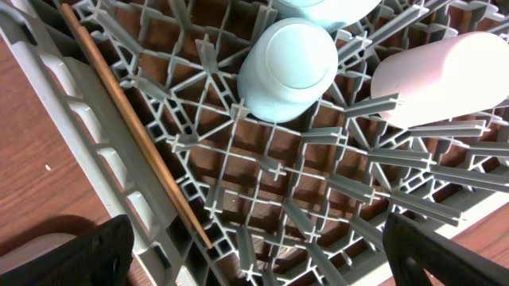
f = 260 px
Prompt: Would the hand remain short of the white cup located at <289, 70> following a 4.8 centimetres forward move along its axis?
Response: Yes

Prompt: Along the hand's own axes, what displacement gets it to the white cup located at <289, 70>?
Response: Right: 2.4 centimetres; up: 4.4 centimetres; forward: 10.2 centimetres

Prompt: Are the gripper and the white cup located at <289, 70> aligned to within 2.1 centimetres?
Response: No

